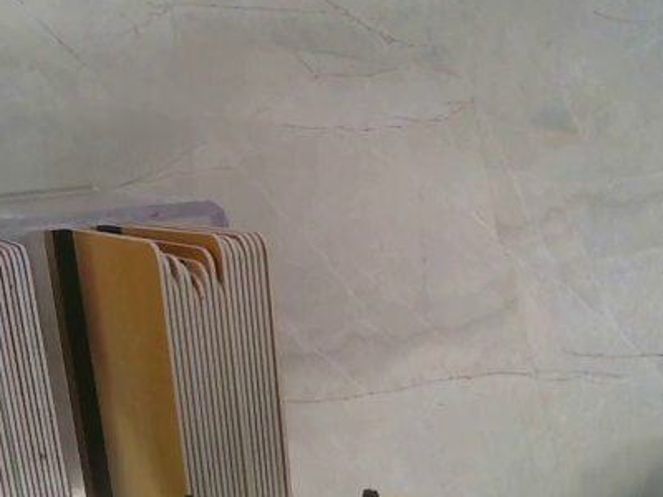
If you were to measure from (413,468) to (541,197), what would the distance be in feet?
0.29

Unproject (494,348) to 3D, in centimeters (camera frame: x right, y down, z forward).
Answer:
(4.8, 3.0, 19.8)

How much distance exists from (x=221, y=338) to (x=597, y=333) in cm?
14.9

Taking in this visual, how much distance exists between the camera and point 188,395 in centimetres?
9.3

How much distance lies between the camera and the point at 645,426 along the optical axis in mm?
218

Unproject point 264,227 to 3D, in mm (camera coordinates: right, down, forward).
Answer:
(-18, -5, 173)

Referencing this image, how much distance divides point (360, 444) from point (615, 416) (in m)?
0.09

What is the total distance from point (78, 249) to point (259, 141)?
0.06 metres

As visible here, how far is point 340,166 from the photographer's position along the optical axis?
17.7 cm

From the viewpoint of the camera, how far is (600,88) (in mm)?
196

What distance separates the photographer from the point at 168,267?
0.301 ft

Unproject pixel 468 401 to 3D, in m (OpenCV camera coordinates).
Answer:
(0.041, 0.046, 0.198)

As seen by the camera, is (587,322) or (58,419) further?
(587,322)

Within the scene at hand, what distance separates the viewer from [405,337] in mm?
189

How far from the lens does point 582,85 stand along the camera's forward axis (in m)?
0.20

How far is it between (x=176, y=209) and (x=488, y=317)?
0.10m

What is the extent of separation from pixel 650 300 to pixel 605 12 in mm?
87

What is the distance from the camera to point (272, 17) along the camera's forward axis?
6.57 inches

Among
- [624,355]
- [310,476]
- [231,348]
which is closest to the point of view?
[231,348]

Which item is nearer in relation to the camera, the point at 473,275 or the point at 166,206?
the point at 166,206

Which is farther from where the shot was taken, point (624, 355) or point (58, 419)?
point (624, 355)

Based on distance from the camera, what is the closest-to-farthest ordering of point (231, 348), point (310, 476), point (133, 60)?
point (231, 348) → point (133, 60) → point (310, 476)

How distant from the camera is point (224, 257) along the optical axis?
97 mm
